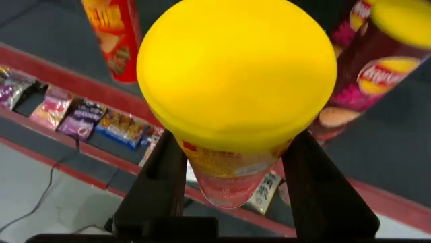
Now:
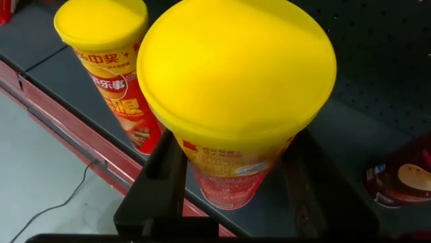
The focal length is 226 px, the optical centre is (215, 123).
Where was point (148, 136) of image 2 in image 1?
[130, 55]
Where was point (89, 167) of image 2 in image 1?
[54, 168]
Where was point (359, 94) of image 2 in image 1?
hidden
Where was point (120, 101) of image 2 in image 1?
[106, 8]
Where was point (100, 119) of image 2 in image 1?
[77, 65]
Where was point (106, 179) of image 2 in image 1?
[78, 176]
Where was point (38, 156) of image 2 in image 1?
out of view
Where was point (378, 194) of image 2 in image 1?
hidden
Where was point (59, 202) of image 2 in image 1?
[27, 211]
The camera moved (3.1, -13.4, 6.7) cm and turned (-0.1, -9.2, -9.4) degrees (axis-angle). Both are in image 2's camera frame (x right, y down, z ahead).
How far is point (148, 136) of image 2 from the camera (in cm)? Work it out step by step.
Match in image 1: (130, 55)
Lens distortion: small
Without the rotation = (130, 55) rotated by (0.1, 9.2, 9.4) degrees = (181, 48)
Shift in y = 48 - 136 = -88 px
Pixels from centre = 48 - 123 = -75 px
Depth = (focal length * move down - pixels from centre * move ahead) / shift = (226 * (-13.4) - (-75) * 6.7) / (-88) = (-3028.4 - (-502.5)) / (-88) = -2525.9 / (-88) = 28.7 cm
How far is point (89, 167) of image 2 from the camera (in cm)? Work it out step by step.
Match in image 1: (54, 168)
Lens distortion: small
Without the rotation = (54, 168) rotated by (0.1, 9.2, 9.4) degrees = (99, 142)
Shift in y = 142 - 167 = -25 px
Pixels from centre = 142 - 123 = 19 px
Depth = (focal length * move down - pixels from centre * move ahead) / shift = (226 * (-13.4) - 19 * 6.7) / (-25) = (-3028.4 - 127.3) / (-25) = -3155.7 / (-25) = 126.2 cm
